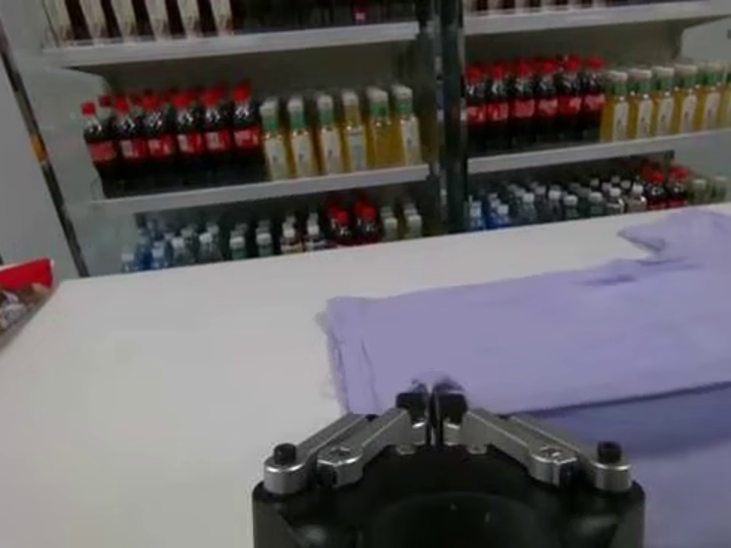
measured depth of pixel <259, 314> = 1.5 ft
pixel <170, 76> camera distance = 4.8 ft
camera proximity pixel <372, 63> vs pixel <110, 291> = pixel <110, 291>
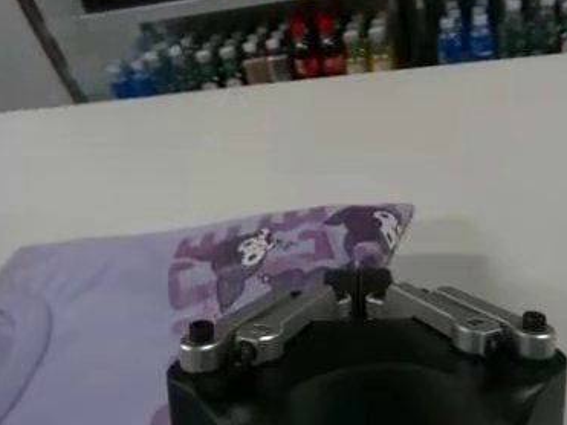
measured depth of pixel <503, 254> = 0.9 ft
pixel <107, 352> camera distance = 1.1 ft
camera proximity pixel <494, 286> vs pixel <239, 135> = pixel <494, 286>
